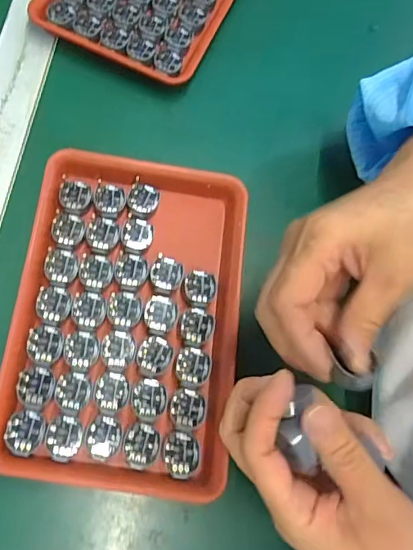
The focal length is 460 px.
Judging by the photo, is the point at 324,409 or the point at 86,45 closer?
the point at 324,409

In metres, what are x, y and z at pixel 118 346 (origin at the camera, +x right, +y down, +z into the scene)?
(-0.065, 0.051, 0.319)

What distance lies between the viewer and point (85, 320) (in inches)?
12.60

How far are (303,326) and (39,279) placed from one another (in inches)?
7.29

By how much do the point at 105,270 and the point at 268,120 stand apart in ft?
0.67

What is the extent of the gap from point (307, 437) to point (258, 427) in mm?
23

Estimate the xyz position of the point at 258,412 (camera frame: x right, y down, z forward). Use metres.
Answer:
(0.024, 0.071, 0.239)

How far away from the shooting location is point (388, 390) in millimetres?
313

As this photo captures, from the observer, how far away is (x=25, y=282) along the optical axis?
31.4cm

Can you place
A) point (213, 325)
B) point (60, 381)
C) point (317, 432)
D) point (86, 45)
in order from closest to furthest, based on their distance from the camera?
point (317, 432) → point (60, 381) → point (213, 325) → point (86, 45)

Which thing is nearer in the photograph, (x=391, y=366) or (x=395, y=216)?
(x=395, y=216)

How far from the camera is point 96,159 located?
35.4cm

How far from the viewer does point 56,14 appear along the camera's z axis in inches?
16.06

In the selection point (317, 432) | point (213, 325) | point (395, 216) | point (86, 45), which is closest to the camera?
point (317, 432)

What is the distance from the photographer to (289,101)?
17.25 inches

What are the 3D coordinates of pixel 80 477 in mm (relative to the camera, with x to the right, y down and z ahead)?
(-82, 130, 279)

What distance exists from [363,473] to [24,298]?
23.3cm

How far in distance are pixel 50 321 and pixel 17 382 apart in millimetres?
48

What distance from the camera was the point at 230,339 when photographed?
34.3 centimetres

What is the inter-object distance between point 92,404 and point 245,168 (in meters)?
0.24

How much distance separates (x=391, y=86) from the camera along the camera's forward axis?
35.0 centimetres

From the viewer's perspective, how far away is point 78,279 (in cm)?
32.8
